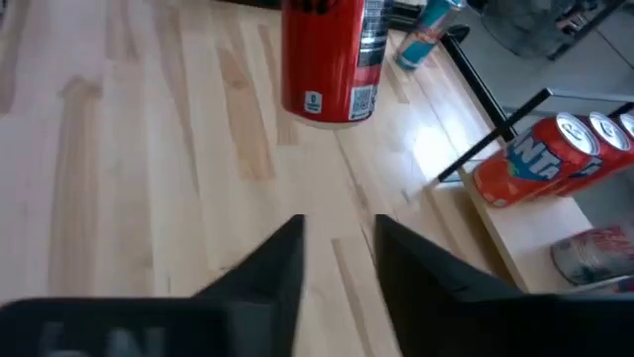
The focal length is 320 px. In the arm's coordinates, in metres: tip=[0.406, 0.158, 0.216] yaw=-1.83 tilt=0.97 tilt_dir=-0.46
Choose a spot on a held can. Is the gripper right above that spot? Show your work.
Held can: pixel (327, 59)
Spot straight below the gripper: (257, 327)
Offset right in the picture ~ 0.000 m
Offset up in the picture ~ 0.110 m
Picture right, in the arm's axes = (cos(yaw), sin(yaw)) = (cos(-1.83), sin(-1.83)) = (-0.256, -0.967)
Picture up, in the arm's axes = (-sin(yaw), cos(yaw)) = (0.967, -0.256)
Move = offset right * picture right + offset up * picture up = 0.000 * (-0.256, -0.967) + 0.110 * (0.967, -0.256) = (0.106, -0.028) m
Goal = tip + move = (0.406, 0.158) + (0.106, -0.028) = (0.512, 0.130) m
Distance to move = sqrt(0.106**2 + (-0.028)**2) = 0.110 m
Lined up (within 0.02 m)? 0.110 >= 0.02, so no
